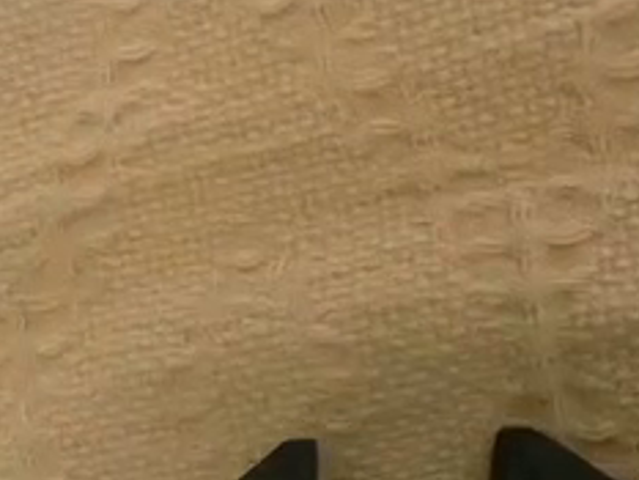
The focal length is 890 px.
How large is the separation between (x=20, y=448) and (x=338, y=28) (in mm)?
76

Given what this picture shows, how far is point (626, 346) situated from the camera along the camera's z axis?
10.5 centimetres

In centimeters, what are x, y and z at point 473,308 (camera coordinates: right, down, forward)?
(1.9, 0.9, 11.1)

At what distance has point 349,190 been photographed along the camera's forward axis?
0.116 metres

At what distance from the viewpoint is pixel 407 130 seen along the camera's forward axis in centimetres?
11.4

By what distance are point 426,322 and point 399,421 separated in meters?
0.013

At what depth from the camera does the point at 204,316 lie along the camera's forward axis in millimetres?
123

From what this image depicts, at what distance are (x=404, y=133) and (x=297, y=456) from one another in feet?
0.140

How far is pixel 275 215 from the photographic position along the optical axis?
0.120 metres

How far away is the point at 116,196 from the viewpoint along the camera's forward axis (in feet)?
0.416

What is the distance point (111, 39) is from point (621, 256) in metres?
0.074

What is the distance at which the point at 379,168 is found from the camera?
115 mm

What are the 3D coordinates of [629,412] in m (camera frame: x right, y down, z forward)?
(0.037, 0.021, 0.104)

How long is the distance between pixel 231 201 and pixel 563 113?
1.75 inches

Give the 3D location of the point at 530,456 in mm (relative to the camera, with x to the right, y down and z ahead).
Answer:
(24, 25, 98)

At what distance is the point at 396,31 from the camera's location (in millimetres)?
114

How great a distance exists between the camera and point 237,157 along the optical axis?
0.121 metres

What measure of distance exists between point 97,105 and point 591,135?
0.067 metres
